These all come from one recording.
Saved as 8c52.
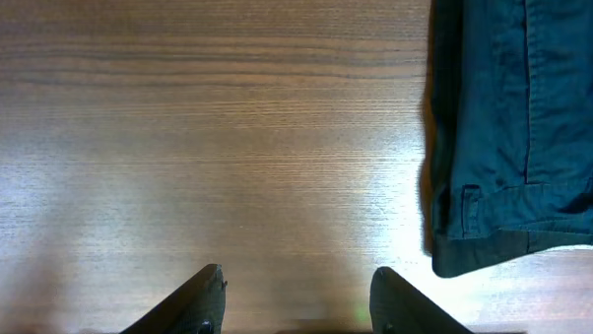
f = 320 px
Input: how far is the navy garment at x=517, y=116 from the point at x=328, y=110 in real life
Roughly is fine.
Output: The segment joining the point at x=328, y=110 and the navy garment at x=517, y=116 has a length of 15 centimetres.
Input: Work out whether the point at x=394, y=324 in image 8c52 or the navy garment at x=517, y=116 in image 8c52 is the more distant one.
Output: From the camera's viewpoint, the farther of the point at x=394, y=324 in image 8c52 and the navy garment at x=517, y=116 in image 8c52 is the navy garment at x=517, y=116 in image 8c52.
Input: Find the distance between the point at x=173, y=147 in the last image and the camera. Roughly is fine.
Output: The estimated depth of the point at x=173, y=147 in the last image from the camera is 28 centimetres.
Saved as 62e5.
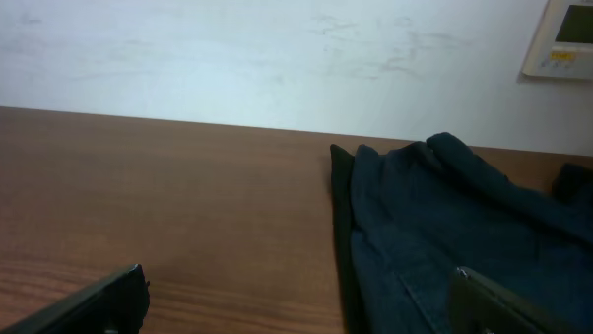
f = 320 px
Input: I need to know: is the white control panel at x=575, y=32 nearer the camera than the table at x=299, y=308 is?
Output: no
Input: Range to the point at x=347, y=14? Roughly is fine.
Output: Relative to the camera, the point at x=347, y=14 sits at a depth of 52 centimetres.
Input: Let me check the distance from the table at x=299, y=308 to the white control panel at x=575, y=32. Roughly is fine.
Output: A string stretched from the table at x=299, y=308 to the white control panel at x=575, y=32 would measure 59 centimetres.
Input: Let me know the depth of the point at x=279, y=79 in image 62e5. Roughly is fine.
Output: The camera depth at the point at x=279, y=79 in image 62e5 is 58 centimetres.
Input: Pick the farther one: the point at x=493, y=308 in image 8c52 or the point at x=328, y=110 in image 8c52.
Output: Looking at the point at x=493, y=308 in image 8c52 and the point at x=328, y=110 in image 8c52, the one further back is the point at x=493, y=308 in image 8c52.
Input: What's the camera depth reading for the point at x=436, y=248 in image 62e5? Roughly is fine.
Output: The estimated depth of the point at x=436, y=248 in image 62e5 from the camera is 33 centimetres.
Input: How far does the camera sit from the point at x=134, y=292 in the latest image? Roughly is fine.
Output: The z-distance from the camera to the point at x=134, y=292 in the latest image is 9 centimetres.
